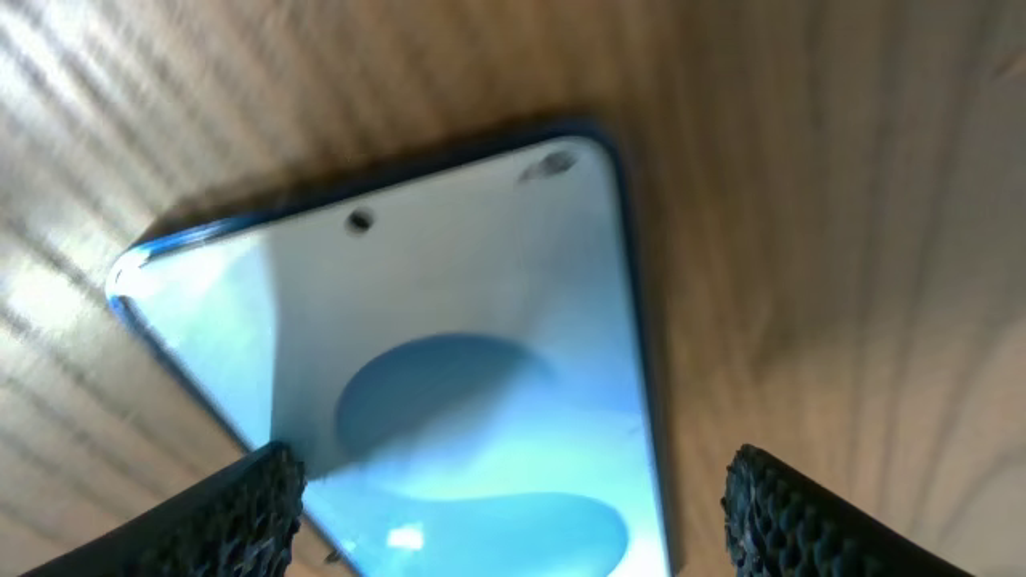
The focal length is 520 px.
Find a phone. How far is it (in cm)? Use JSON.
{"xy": [393, 322], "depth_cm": 8.6}
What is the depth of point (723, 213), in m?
0.09
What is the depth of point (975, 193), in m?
0.10
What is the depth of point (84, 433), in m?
0.09
